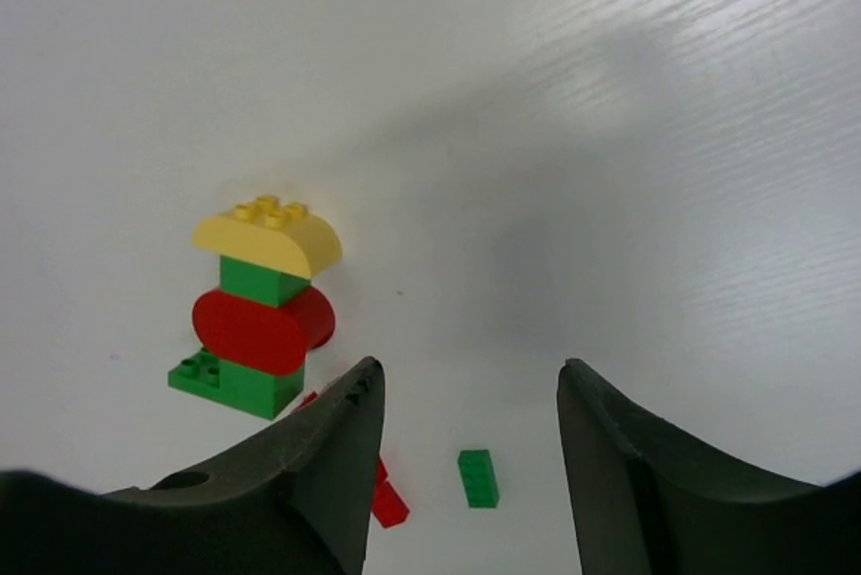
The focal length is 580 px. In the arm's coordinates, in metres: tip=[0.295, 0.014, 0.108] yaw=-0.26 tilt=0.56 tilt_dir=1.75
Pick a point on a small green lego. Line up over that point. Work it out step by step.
Small green lego: pixel (475, 463)
Where the gripper would land: (541, 244)
Offset right in the picture ~ -0.032 m
Offset up in the picture ~ -0.122 m
Picture right, in the arm's axes = (cos(yaw), sin(yaw)) = (cos(-0.26), sin(-0.26)) = (0.966, -0.257)
Picture up, in the arm's axes = (-sin(yaw), cos(yaw)) = (0.257, 0.966)
Move = offset right * picture right + offset up * picture up = -0.032 * (0.966, -0.257) + (-0.122) * (0.257, 0.966) = (-0.062, -0.110) m
New position = tip + move = (0.295, 0.014) + (-0.062, -0.110) = (0.233, -0.096) m
Length of the move = sqrt((-0.062)**2 + (-0.110)**2) = 0.126 m
Lined up already (within 0.02 m)? 0.126 >= 0.02, so no
